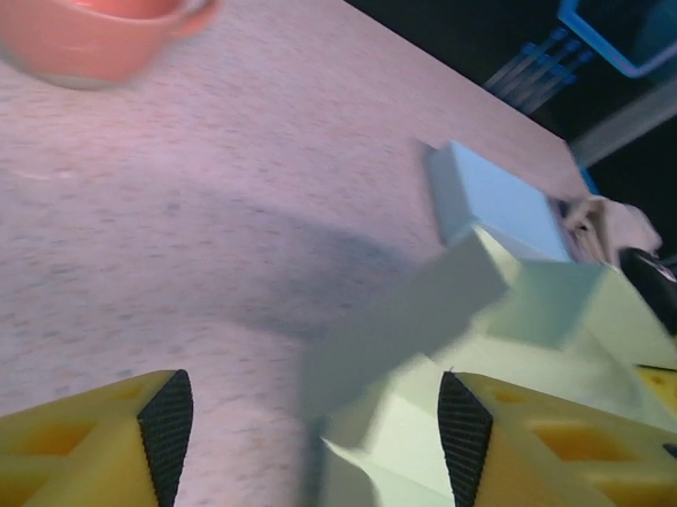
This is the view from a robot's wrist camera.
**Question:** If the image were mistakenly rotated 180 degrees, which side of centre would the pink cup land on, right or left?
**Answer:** Right

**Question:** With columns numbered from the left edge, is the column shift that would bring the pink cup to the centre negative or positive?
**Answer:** Positive

